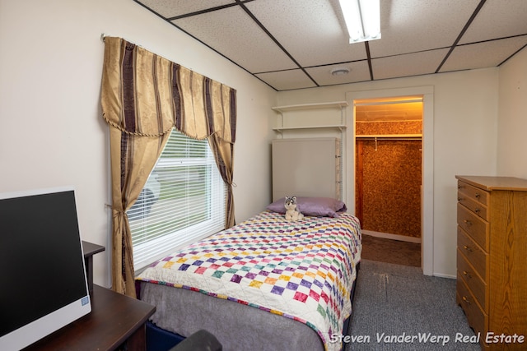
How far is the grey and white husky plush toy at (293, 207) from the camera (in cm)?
278.3
